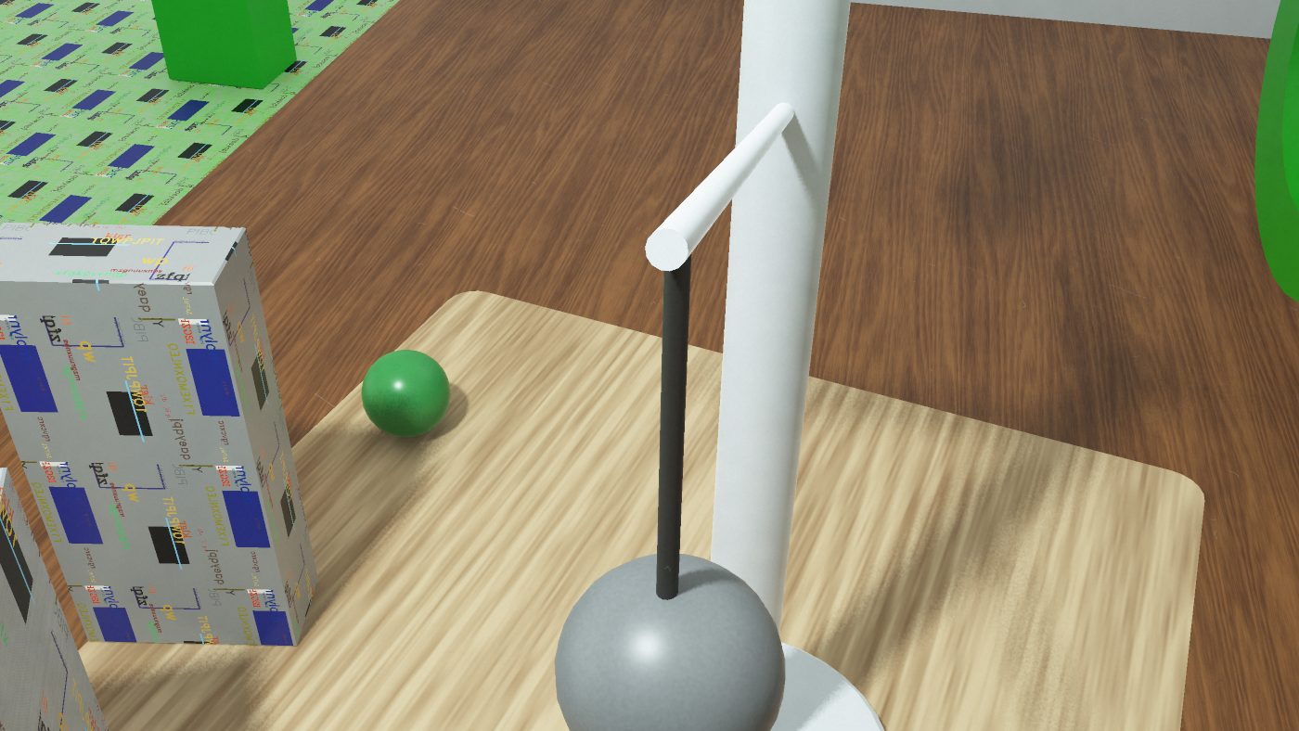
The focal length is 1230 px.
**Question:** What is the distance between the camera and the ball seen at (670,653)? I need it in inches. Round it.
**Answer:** ~7 inches.

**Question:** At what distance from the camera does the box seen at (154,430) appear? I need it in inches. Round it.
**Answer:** ~18 inches.

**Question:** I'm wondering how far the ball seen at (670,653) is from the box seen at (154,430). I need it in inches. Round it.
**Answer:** ~13 inches.

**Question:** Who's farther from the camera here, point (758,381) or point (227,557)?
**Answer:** Point (227,557).

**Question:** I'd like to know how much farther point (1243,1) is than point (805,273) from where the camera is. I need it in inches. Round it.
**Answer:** ~30 inches.

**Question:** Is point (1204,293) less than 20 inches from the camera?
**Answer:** No.

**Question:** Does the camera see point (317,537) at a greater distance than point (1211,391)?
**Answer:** No.

